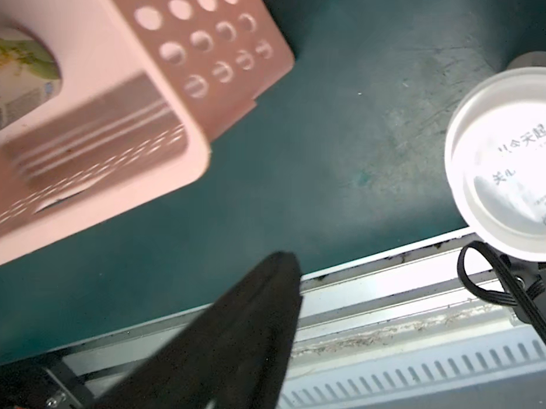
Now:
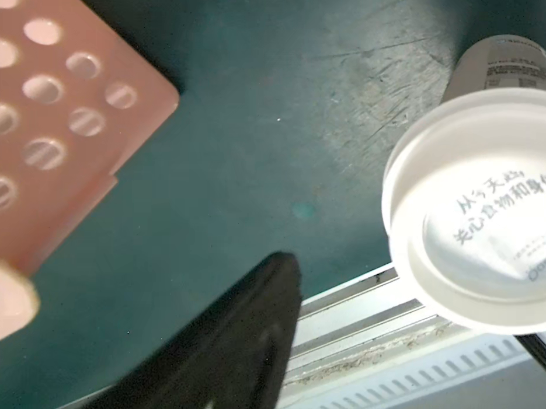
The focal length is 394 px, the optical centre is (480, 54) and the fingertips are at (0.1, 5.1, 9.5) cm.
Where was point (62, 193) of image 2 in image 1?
[228, 100]
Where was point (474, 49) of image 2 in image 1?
[519, 59]
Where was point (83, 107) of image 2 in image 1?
[244, 49]
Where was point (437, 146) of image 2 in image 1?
[494, 95]
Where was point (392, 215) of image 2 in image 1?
[453, 146]
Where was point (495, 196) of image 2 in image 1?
[526, 149]
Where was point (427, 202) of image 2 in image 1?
[480, 137]
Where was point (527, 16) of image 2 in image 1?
out of view
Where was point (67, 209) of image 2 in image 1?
[229, 111]
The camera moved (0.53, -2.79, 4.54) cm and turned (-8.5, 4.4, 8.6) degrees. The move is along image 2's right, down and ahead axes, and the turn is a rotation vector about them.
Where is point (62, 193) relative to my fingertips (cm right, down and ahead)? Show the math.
Match in image 1: (228, 100)
Lens distortion: small
Without the rotation = (228, 100) rotated by (8.5, -4.4, -8.6) degrees = (193, 83)
Parallax in x = 193 - 62 = 131 px
Pixels from centre = 193 - 480 = -287 px
Depth = (focal length * move right - pixels from centre * move ahead) / parallax = (394 * 0.53 - (-287) * 4.54) / 131 = (208.82 - (-1302.98)) / 131 = 1511.8 / 131 = 11.5 cm
Right of the camera: about -12.3 cm
Down from the camera: about 3.8 cm
From the fingertips = (right, down, depth) - fingertips = (-12.3, 3.8, 11.5) - (0.1, 5.1, 9.5) = (-12.4, -1.3, 2.0) cm
Is that point where the fingertips would close? no
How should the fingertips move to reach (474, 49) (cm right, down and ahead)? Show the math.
Match in image 1: (519, 59)
Lens distortion: small
Without the rotation = (519, 59) rotated by (8.5, -4.4, -8.6) degrees = (485, -3)
Parallax in y = -3 - 49 = -52 px
Pixels from centre = -3 - 54 = -57 px
Depth = (focal length * move down - pixels from centre * move ahead) / parallax = (394 * (-2.79) - (-57) * 4.54) / (-52) = (-1099.26 - (-258.78)) / (-52) = -840.48 / (-52) = 16.2 cm
Right of the camera = (x - centre x) * depth / focal length = (474 - 480) * 16.2 / 394 = -0.2 cm
Down from the camera = (y - centre y) * depth / focal length = (49 - 54) * 16.2 / 394 = -0.2 cm
From the fingertips = (right, down, depth) - fingertips = (-0.2, -0.2, 16.2) - (0.1, 5.1, 9.5) = (-0.3, -5.3, 6.7) cm
Is that point where the fingertips would close? no
